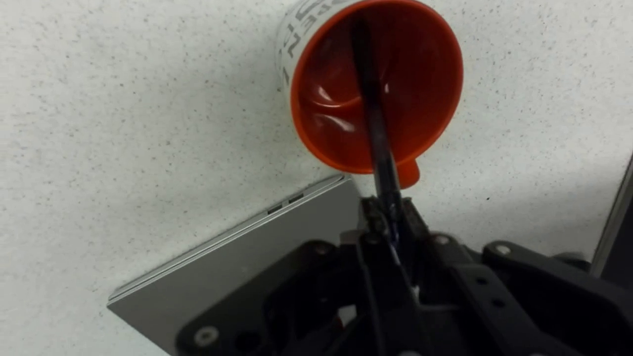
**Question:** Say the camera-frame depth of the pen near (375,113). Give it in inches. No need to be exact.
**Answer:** roughly 7 inches

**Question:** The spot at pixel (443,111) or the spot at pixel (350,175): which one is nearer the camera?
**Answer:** the spot at pixel (443,111)

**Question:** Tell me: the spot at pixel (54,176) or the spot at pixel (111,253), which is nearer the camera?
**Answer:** the spot at pixel (54,176)

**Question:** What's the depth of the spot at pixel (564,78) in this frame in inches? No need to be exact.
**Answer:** roughly 11 inches

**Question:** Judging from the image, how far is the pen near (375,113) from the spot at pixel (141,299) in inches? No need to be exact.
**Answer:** roughly 10 inches

